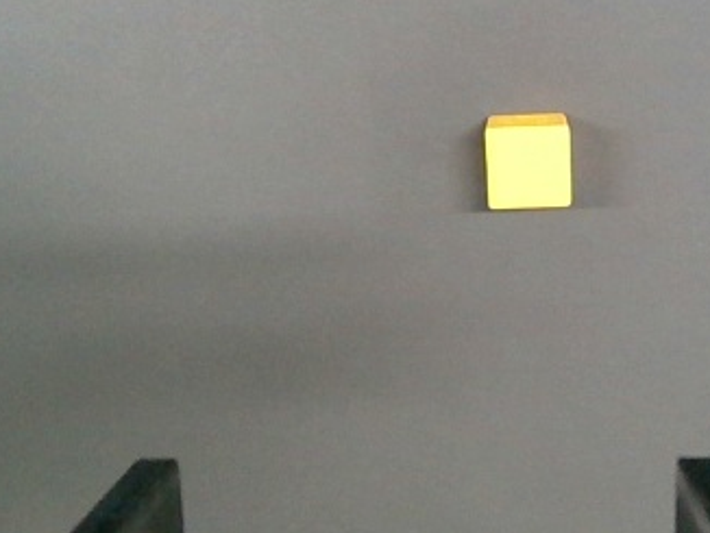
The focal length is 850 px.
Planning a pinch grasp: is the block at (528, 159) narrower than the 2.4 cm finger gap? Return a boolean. false
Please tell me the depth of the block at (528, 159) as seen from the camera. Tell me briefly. The z-distance from the camera to the block at (528, 159) is 19.7 in.
